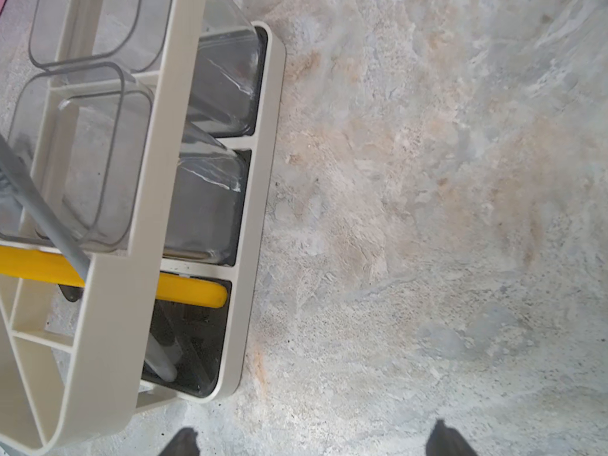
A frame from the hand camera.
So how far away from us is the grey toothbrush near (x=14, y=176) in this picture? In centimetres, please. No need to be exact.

Approximately 13 centimetres

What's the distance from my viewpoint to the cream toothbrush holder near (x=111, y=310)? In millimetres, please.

Approximately 158 millimetres

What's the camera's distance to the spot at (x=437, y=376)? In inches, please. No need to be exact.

Approximately 8 inches

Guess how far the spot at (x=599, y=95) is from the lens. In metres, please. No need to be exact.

Approximately 0.19 metres

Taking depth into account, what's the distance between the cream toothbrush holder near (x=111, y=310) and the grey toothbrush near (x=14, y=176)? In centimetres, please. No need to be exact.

Approximately 6 centimetres

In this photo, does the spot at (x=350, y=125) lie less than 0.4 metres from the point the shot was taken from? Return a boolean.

True

